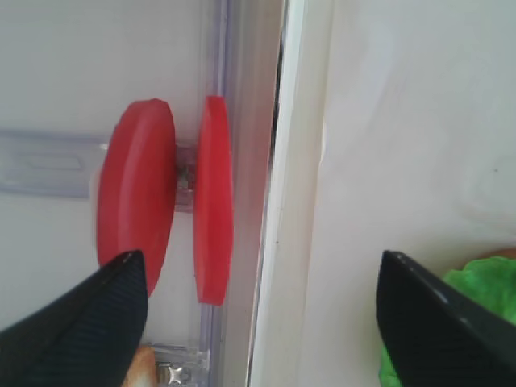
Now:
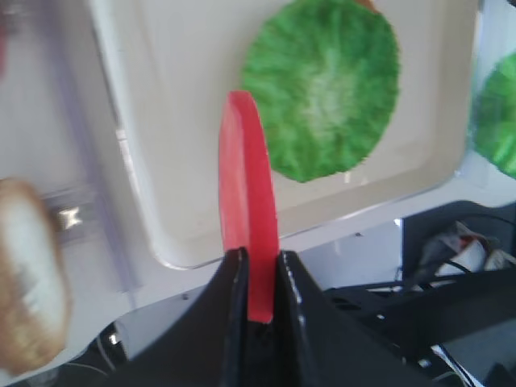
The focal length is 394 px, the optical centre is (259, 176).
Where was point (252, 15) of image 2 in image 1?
[440, 247]
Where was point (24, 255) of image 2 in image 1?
out of view
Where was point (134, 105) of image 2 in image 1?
[277, 293]
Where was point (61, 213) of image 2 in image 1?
[165, 365]
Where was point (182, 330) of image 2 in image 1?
on the gripper
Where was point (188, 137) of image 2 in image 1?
[318, 338]
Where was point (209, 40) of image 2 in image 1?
[380, 257]
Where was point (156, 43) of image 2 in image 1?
[323, 245]
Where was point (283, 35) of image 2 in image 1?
[472, 291]
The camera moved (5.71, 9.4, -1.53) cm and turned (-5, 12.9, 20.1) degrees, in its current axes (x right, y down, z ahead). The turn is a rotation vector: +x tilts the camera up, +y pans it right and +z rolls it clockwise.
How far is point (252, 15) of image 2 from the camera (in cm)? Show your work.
Same point in image 1: (440, 247)
Lens distortion: small
Corrected for the turn = (440, 247) rotated by (5, -12.9, -20.1) degrees = (348, 162)
Shift in y = 162 - 15 = 147 px
Pixels from centre = 162 - 176 = -14 px
Depth = (focal length · move down - pixels from centre · move ahead) / shift = (394 · 9.4 - (-14) · (-1.53)) / 147 = (3703.6 - 21.42) / 147 = 3682.18 / 147 = 25.0 cm
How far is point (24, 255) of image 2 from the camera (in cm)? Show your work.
Same point in image 1: out of view, so can't triangulate
Depth ≈ 19.5 cm
